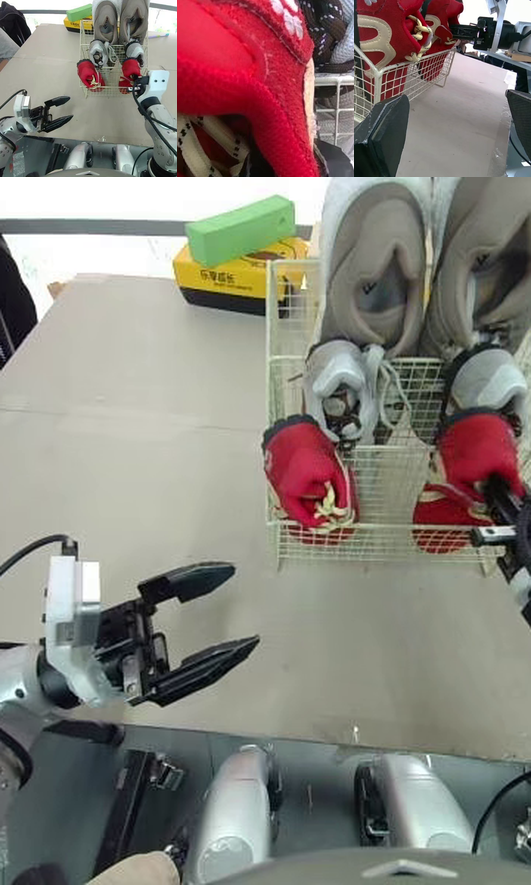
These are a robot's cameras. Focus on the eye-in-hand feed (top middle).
Prompt: Tell which is farther away: the spot at (215, 141) or the spot at (276, 156).
Response: spot at (215, 141)

Prompt: what is distance of the spot at (323, 142) to the camera
(in meters) Roughly is fine.
Response: 0.09

Prompt: Say the depth of the spot at (269, 64). (in meters) Roughly is fine.
Response: 0.07

Prompt: Hey, which is nearer the camera, the spot at (191, 80) or the spot at (179, 129)?
Response: spot at (191, 80)

Prompt: Give me the range from the camera to the spot at (242, 171). (in meters) Roughly is fine.
Response: 0.08

Prompt: Not the pixel distance, the real one: how far is the spot at (215, 141) from the spot at (191, 80)? (in meters) Roughly is fine.
Response: 0.04

